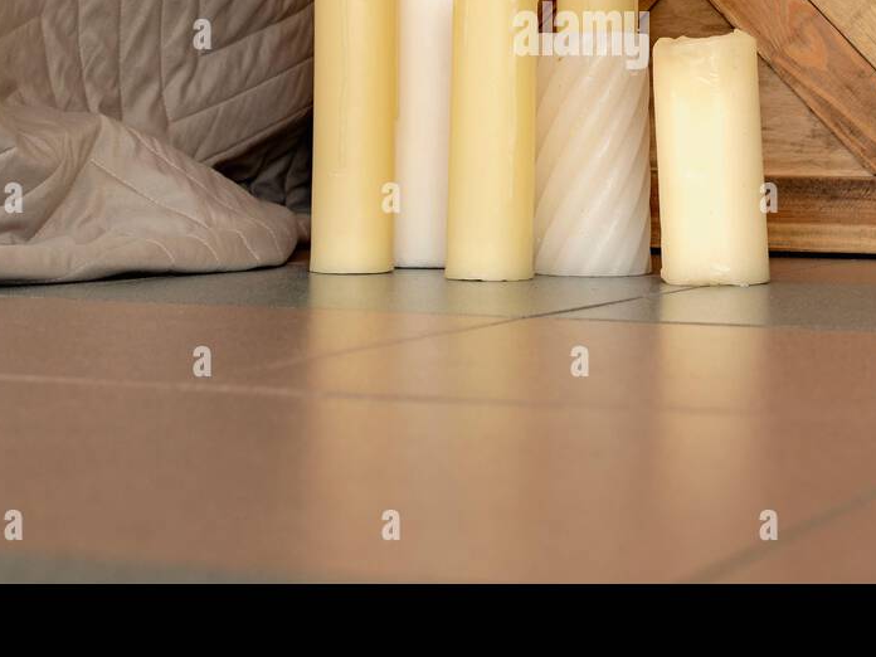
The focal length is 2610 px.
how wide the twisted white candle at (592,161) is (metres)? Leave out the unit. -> 0.09
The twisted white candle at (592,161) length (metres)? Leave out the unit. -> 0.19
